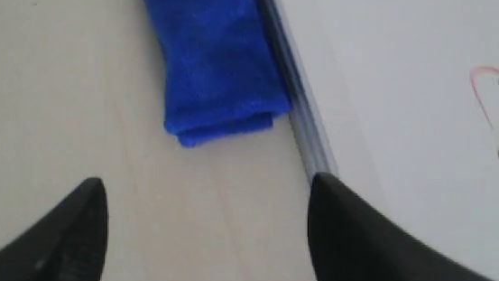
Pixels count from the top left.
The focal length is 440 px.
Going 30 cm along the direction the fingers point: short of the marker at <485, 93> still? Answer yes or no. No
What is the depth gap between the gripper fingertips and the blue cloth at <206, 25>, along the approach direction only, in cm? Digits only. 13.7
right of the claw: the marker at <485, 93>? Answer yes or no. Yes
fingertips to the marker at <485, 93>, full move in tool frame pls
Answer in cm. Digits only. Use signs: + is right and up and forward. (18.9, -3.7, 18.2)
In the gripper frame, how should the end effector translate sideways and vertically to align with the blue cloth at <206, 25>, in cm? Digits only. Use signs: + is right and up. (-0.2, 2.1)
